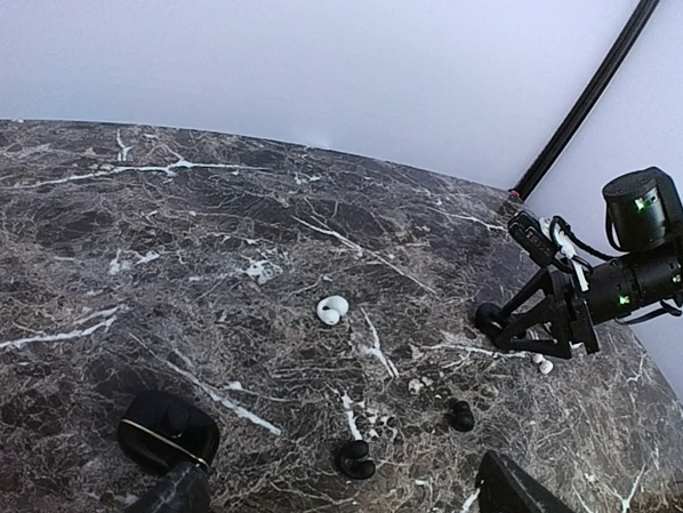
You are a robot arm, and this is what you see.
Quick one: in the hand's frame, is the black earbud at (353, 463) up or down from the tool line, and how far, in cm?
Down by 11.1 centimeters.

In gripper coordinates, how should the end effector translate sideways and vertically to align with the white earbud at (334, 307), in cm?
Left by 0.5 centimeters and down by 6.4 centimeters.

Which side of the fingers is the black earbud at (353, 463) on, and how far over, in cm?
Right by 0.8 centimeters.

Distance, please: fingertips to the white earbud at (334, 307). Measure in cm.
Approx. 22.4 centimeters.

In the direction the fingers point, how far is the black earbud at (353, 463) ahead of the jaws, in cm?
Approx. 9.6 centimeters.

